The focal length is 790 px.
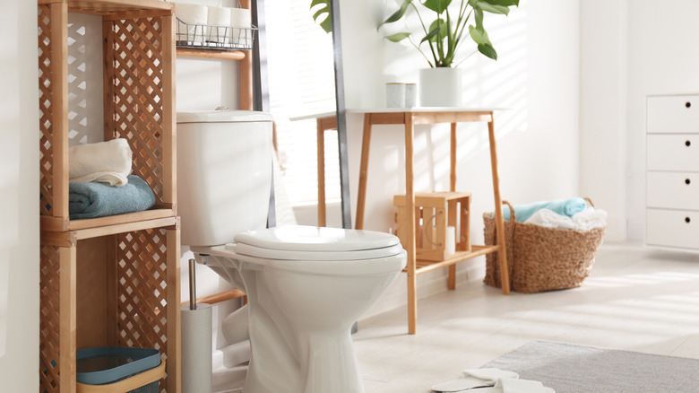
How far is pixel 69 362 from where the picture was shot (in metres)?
1.67

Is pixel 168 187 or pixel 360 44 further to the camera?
pixel 360 44

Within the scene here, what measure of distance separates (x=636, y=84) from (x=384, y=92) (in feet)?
7.74

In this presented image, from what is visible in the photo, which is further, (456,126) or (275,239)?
(456,126)

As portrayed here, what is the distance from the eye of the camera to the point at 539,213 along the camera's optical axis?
3.48 m

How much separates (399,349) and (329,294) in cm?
75

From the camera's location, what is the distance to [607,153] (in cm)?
491

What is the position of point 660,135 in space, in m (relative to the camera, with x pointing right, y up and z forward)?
(1.64, 0.32, 4.15)

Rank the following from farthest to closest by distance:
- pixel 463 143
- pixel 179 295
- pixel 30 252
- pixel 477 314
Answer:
pixel 463 143 → pixel 477 314 → pixel 179 295 → pixel 30 252

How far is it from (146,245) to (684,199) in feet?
10.0

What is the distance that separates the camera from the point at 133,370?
184cm

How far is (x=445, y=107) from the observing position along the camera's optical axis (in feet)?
9.92

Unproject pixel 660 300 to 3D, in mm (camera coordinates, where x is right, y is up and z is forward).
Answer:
(1303, -433, 3289)

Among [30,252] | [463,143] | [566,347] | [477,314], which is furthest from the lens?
[463,143]

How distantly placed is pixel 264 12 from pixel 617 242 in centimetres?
313

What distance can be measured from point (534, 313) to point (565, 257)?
0.45 metres

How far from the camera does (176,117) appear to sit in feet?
6.76

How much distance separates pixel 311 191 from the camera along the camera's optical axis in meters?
2.74

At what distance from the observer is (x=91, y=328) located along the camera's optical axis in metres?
2.09

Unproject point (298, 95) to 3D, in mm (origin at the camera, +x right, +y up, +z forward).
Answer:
(-172, 342, 2668)

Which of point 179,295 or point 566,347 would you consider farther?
point 566,347

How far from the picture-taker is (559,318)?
3.04 meters

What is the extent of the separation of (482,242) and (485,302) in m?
0.59
